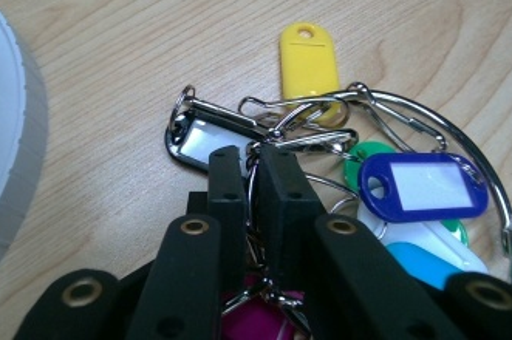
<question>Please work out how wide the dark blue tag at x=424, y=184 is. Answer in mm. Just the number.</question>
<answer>21</answer>
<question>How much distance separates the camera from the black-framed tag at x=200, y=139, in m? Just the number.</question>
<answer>0.118</answer>
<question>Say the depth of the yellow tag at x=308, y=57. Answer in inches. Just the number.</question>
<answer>5.2</answer>
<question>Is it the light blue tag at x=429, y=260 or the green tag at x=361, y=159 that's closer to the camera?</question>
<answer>light blue tag</answer>
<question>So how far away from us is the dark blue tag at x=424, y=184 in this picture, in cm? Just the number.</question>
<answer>10.2</answer>
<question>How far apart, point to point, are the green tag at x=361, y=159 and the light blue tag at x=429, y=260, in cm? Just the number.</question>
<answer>4.1</answer>
